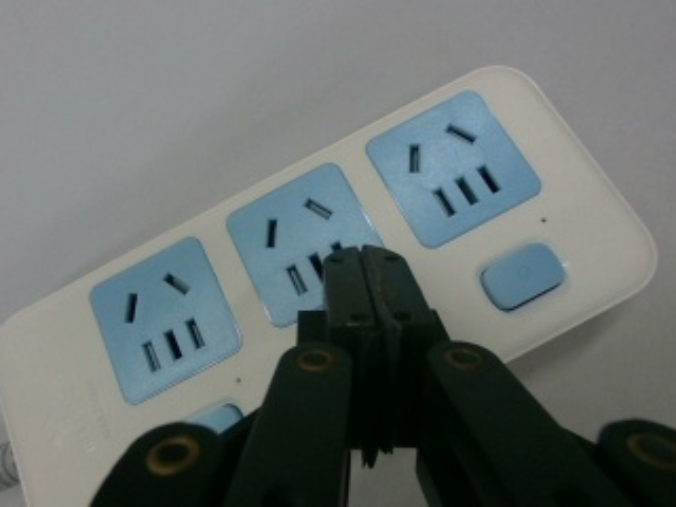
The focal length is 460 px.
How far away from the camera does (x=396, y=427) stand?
0.078 m

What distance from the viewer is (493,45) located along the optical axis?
16.6cm

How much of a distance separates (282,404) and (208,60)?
0.513 feet

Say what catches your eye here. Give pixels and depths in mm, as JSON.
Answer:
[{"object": "blue switch", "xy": [522, 277], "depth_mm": 113}, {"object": "power strip", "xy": [552, 159], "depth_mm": 122}]

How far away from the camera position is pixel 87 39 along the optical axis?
7.32 inches

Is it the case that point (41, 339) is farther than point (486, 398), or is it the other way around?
point (41, 339)

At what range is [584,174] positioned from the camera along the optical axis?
120 mm

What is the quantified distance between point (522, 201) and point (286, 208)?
0.061m

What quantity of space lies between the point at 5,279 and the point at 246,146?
9.9 centimetres

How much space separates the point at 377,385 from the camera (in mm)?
78

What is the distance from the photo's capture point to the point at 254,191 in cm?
12.7

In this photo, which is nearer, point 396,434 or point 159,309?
point 396,434

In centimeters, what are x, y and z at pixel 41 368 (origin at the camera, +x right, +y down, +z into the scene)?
(-8.0, 3.1, 12.0)

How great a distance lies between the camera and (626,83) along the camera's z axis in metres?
0.157

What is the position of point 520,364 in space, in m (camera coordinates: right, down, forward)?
(0.053, 0.032, 0.135)

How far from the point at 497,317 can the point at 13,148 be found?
18.6 centimetres

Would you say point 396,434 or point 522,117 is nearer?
point 396,434

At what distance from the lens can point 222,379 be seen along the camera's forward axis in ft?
0.372
